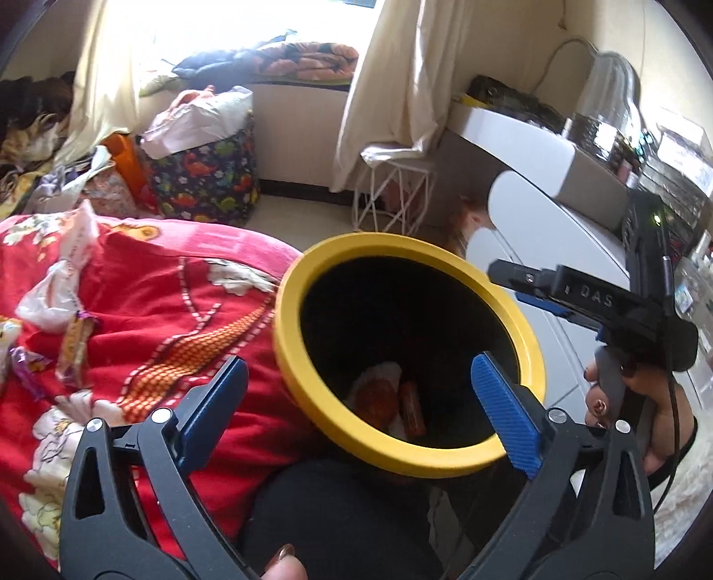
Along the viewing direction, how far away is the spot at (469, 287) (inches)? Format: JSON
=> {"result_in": 12.9}
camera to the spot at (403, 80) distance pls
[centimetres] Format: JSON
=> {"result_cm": 92.6}
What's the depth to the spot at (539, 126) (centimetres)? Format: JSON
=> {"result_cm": 79.5}
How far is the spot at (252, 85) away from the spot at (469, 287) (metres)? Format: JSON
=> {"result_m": 1.373}
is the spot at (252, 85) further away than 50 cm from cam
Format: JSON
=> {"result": true}
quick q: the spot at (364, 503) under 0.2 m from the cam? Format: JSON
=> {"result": true}
